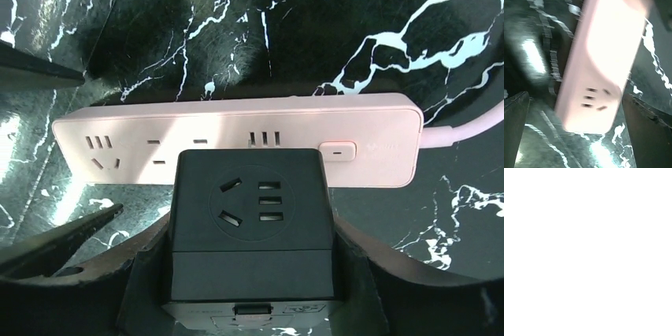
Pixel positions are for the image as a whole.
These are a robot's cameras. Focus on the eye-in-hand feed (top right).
Estimate the distance between the camera and the pink strip near column 610, row 49. [cm]
=> About 13.9 cm
By what amount is point column 618, row 140 deeper than point column 568, row 14 (cm)?
=> About 6.2 cm
Verify: point column 648, row 36 has smaller depth from the camera than point column 568, row 38. Answer yes or no.
=> No
In three-dimensional space, how far apart are point column 530, row 50 and the pink strip near column 610, row 49 (cm)?
=> About 6.2 cm
Quick one: depth of point column 592, row 122 (cm)?
=> About 15.0 cm
Say the depth of point column 535, row 116. [cm]
=> About 16.0 cm
How far into the scene is point column 530, row 50, counting from the camera (cm)?
=> About 14.3 cm
